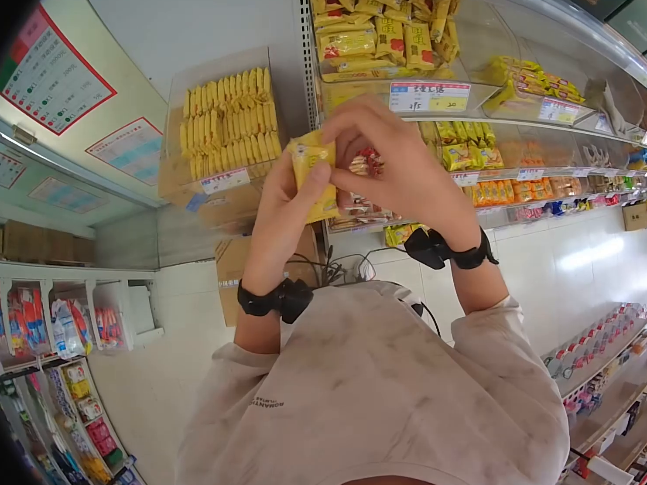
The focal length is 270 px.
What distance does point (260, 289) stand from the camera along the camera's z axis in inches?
12.40

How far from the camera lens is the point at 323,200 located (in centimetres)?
27.7

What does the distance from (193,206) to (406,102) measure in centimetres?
70.7

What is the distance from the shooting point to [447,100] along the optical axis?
26.8 cm

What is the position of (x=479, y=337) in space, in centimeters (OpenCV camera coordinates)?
(19.3, 12.3, 28.1)

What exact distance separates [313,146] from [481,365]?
0.313 m

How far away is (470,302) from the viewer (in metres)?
0.337

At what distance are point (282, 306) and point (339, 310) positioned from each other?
140mm

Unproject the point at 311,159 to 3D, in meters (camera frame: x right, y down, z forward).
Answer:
(-0.013, -0.077, 0.244)

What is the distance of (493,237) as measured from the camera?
58.95 inches

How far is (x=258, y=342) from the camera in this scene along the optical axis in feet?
1.202

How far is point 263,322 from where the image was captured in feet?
1.171

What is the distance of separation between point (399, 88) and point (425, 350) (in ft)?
1.044

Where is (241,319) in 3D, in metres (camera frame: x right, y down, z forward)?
(-0.119, 0.106, 0.357)

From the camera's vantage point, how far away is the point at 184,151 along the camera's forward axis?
20.84 inches

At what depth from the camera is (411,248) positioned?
30.3 cm

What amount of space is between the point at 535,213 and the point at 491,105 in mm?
1170

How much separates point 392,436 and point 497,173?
0.697 m
